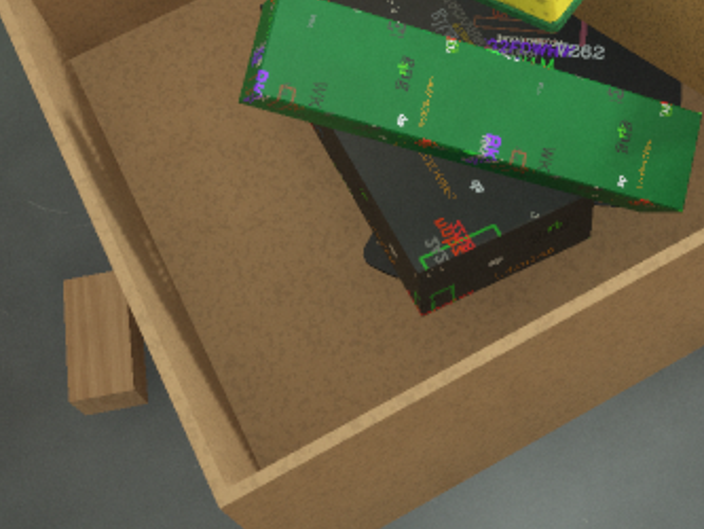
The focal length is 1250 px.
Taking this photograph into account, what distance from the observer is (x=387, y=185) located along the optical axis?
21.70 inches

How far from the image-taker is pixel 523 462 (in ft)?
1.893

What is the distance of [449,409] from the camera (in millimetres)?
450

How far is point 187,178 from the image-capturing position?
64.2 centimetres

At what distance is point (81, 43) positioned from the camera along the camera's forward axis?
667 millimetres

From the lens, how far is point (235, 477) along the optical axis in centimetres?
46.1

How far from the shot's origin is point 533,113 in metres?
0.491
